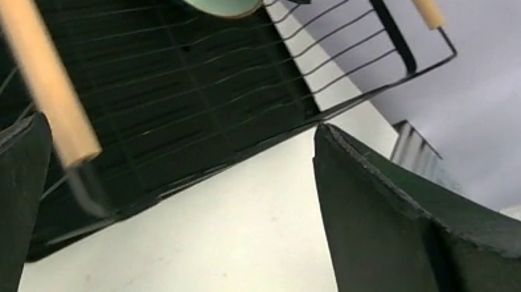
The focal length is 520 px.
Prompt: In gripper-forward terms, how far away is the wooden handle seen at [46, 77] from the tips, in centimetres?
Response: The along-axis distance from the fingertips to the wooden handle seen at [46, 77] works out to 8.1 cm.

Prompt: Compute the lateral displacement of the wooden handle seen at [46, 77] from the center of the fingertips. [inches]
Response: In the left-right direction, the wooden handle seen at [46, 77] is displaced from the claw by 2.9 in left.

